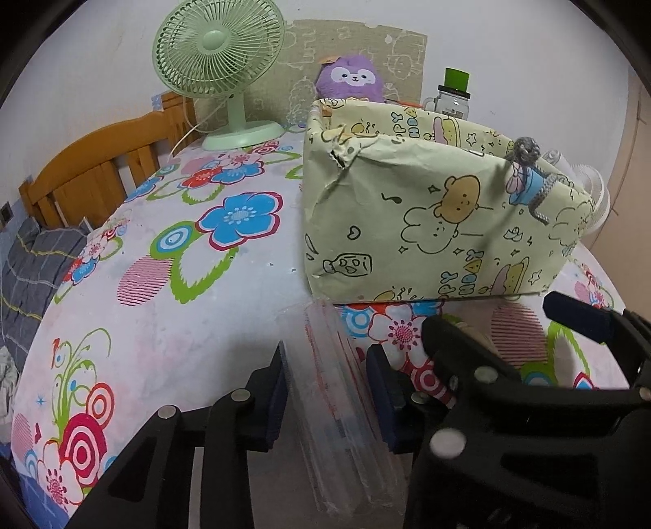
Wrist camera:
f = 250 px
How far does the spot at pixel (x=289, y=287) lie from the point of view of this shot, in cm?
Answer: 16.1
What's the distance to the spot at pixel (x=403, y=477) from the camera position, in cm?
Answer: 7.9
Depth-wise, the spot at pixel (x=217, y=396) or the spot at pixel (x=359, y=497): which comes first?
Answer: spot at pixel (x=359, y=497)
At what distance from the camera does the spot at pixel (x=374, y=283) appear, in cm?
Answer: 12.9
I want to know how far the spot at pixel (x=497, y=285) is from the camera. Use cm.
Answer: 13.9
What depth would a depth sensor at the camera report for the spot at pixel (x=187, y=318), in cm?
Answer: 14.1
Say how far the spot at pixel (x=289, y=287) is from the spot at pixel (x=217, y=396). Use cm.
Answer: 8.2
